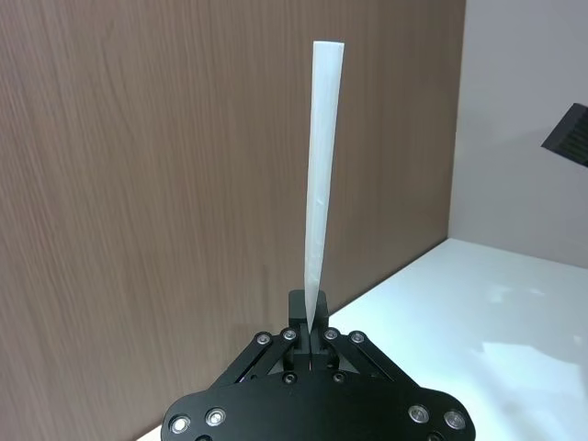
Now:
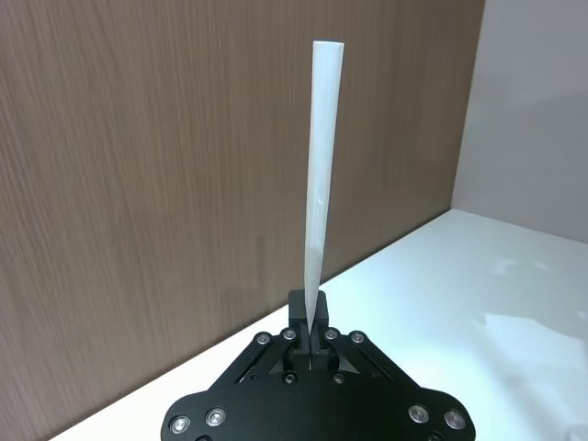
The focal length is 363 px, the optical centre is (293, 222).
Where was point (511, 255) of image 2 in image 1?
[507, 282]
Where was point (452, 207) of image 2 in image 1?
[449, 236]
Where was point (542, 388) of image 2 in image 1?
[540, 415]
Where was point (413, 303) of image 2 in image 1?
[413, 334]
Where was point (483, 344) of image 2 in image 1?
[481, 372]
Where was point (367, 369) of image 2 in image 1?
on the gripper
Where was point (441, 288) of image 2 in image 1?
[440, 318]
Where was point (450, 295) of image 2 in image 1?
[449, 324]
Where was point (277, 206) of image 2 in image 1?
[278, 247]
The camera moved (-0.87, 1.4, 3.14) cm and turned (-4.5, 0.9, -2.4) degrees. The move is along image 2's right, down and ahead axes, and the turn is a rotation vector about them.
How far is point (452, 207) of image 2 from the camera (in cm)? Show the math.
In image 1: (449, 236)
Lens distortion: small
Corrected for the turn = (449, 236) rotated by (4.5, -0.9, 2.4) degrees = (442, 214)
Parallax in x = 442 - 452 = -10 px
Pixels from centre = 442 - 293 = 149 px
Depth = (focal length * move right - pixels from centre * move ahead) / parallax = (363 * (-0.87) - 149 * 3.14) / (-10) = (-315.81 - 467.86) / (-10) = -783.67 / (-10) = 78.4 cm
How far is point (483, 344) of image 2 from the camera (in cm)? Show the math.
In image 1: (481, 372)
Lens distortion: small
Corrected for the turn = (481, 372) rotated by (4.5, -0.9, 2.4) degrees = (463, 346)
Parallax in x = 463 - 483 = -20 px
Pixels from centre = 463 - 293 = 170 px
Depth = (focal length * move right - pixels from centre * move ahead) / parallax = (363 * (-0.87) - 170 * 3.14) / (-20) = (-315.81 - 533.8) / (-20) = -849.61 / (-20) = 42.5 cm
